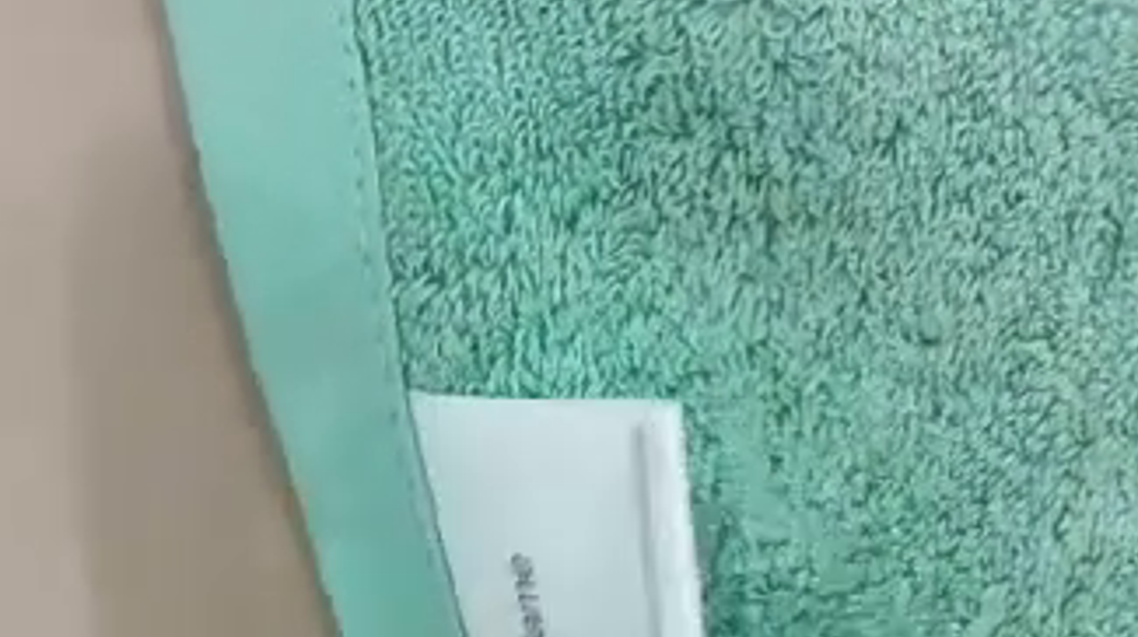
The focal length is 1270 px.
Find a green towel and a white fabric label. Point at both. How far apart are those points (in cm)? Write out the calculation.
Green towel: pixel (943, 40), depth ~ 11.9 cm
White fabric label: pixel (561, 495), depth ~ 13.0 cm
Offset in the image plane ~ 6.1 cm
Depth offset = 13.0 - 11.9 = 1.1 cm
Total distance = sqrt(offset in the image plane**2 + depth offset**2) = sqrt(6.1**2 + 1.1**2) = 6.2 cm
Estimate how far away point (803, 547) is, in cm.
13.7
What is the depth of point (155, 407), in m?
0.14
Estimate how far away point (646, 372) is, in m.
0.13
